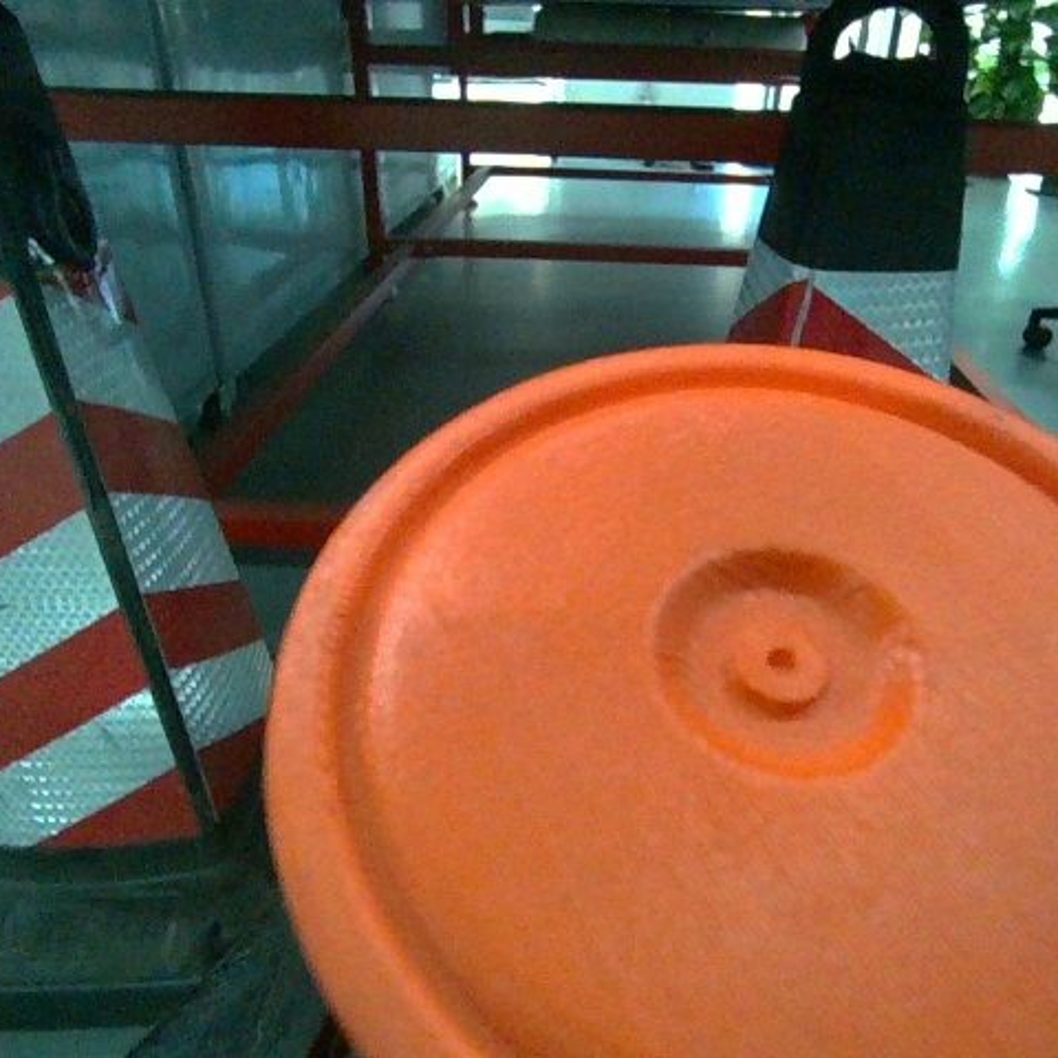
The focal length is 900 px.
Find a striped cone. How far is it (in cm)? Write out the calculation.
Position in the image: (854, 263)
Edges: (779, 160), (962, 193)
Size in the image = √((962 − 779)² + (193 − 160)²) = 186 px
True size ≈ 11.3 cm
Distance from the camera = focal length × true size / size in the image = 900 × 11.3 / 186 = 54.7 cm
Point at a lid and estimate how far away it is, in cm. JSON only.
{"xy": [750, 699], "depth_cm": 7.9}
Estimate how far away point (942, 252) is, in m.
0.546
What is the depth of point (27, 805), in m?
0.631
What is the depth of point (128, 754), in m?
0.624
